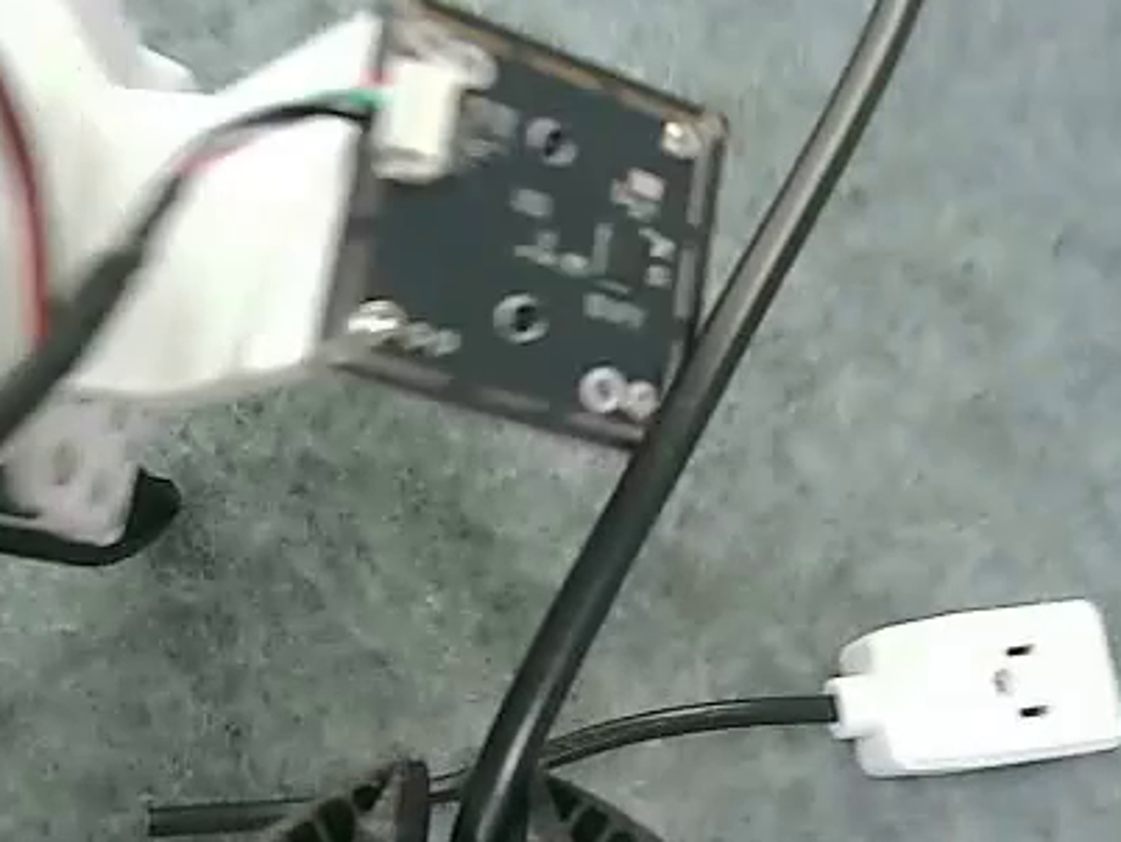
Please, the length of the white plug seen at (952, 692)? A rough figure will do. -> Around 55 millimetres
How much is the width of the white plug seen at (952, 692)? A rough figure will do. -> Around 30 millimetres
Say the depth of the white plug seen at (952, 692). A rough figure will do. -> Around 239 millimetres
